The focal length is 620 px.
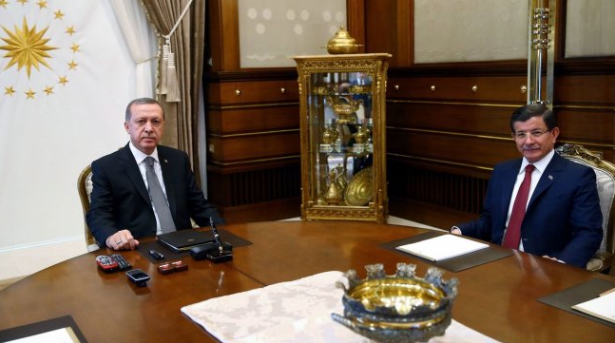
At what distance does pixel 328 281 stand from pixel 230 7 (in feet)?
11.6

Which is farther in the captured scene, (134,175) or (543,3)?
(543,3)

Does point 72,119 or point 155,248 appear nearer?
point 155,248

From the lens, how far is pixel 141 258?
6.57ft

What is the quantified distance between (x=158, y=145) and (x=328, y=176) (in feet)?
7.02

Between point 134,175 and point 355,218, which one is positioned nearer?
point 134,175

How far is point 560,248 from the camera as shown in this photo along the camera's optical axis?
2274mm

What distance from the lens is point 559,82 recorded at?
3859mm

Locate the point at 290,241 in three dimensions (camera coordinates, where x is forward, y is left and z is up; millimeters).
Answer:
(2129, 59, -242)

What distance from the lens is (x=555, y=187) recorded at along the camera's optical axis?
2.26 meters

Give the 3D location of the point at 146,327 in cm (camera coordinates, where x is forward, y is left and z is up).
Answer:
(145, 38, -36)

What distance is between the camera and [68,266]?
6.40 feet

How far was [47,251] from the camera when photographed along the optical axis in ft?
14.3

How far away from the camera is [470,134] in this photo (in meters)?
4.48

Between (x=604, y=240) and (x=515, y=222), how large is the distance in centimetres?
31

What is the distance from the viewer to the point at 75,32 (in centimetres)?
443

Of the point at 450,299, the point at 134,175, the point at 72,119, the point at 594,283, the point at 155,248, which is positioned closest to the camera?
the point at 450,299

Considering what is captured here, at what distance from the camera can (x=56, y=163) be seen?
14.7ft

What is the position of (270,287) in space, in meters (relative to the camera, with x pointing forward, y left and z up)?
(1.67, 0.10, -0.31)

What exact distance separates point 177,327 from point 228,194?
3608mm

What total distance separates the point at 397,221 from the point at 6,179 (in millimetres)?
2992

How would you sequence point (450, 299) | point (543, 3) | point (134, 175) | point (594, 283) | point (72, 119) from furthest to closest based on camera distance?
point (72, 119) → point (543, 3) → point (134, 175) → point (594, 283) → point (450, 299)

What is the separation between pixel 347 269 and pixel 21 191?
3.33m
